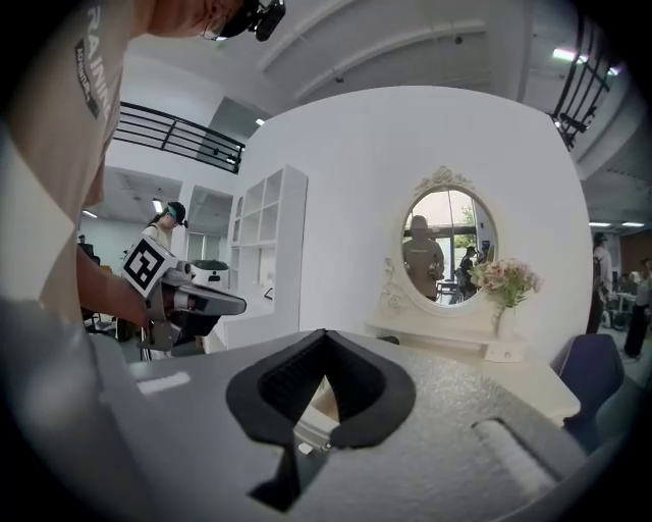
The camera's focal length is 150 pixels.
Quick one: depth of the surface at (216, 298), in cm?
18.9 centimeters
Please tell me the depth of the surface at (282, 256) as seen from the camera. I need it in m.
1.082 meters
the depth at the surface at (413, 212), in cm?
71.3 centimeters
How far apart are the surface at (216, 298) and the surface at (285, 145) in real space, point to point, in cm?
199.3 centimeters
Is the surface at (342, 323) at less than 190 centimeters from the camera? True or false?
true
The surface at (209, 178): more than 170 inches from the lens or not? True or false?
false
